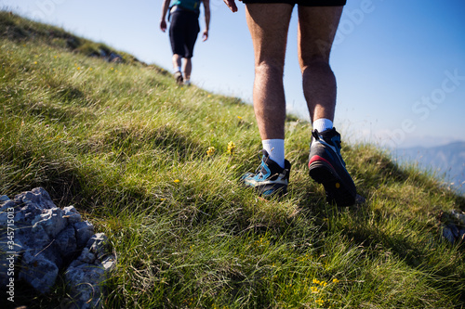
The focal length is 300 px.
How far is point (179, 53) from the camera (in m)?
3.128
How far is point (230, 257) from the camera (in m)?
0.860
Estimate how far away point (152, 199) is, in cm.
99.4
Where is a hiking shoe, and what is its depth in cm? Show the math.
Location: (330, 168)
Edge pixels: (316, 130), (344, 205)
Apparent span = √((344 − 316)² + (205 − 130)²) = 80 px
Physical span ≈ 27.0 cm
Distance = focal length × physical span ÷ apparent span = 300 × 27.0 ÷ 80 = 101.2 cm
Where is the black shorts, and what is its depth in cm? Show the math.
Location: (183, 32)
Edge pixels: (182, 57), (185, 10)
Apparent span = √((185 − 182)² + (57 − 10)²) = 47 px
Physical span ≈ 48.1 cm
Distance = focal length × physical span ÷ apparent span = 300 × 48.1 ÷ 47 = 307.0 cm
